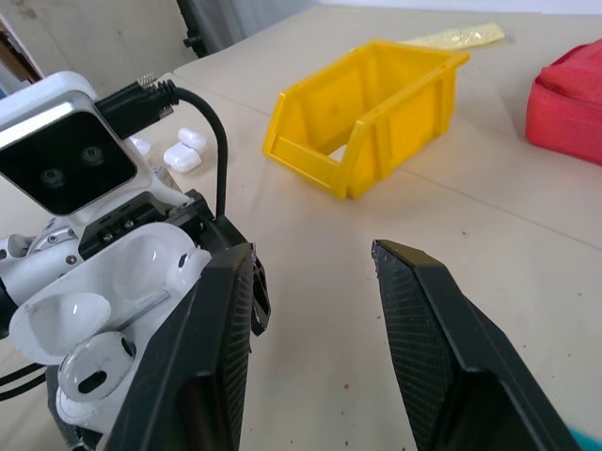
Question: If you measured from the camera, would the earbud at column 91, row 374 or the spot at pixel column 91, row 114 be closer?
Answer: earbud at column 91, row 374

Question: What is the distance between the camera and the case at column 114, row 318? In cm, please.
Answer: 11.2

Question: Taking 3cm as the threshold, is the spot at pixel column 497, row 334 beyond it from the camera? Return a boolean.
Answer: true

